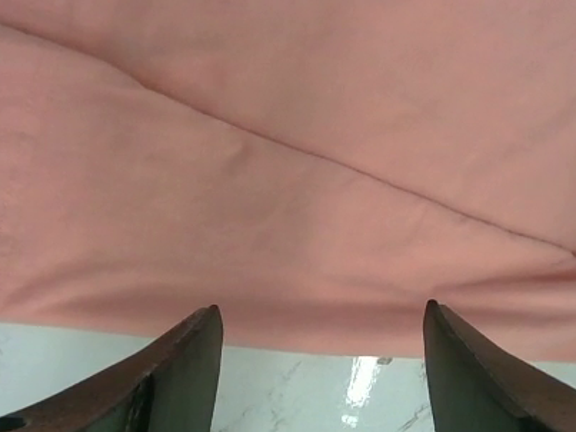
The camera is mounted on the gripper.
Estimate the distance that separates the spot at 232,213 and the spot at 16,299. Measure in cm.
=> 10.4 cm
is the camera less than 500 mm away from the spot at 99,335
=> yep
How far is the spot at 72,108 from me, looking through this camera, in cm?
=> 24.7 cm
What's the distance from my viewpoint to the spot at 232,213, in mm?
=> 283 mm
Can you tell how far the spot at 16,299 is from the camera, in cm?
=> 25.2 cm
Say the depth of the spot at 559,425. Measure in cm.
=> 6.8 cm
